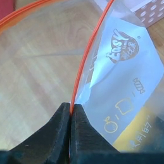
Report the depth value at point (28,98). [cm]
34.8 cm.
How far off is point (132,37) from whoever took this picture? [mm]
158 mm.
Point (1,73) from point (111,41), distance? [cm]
25.3 cm.
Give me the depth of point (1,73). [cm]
36.6 cm.
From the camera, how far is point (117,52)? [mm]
156 mm.
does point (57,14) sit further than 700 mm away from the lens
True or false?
False.
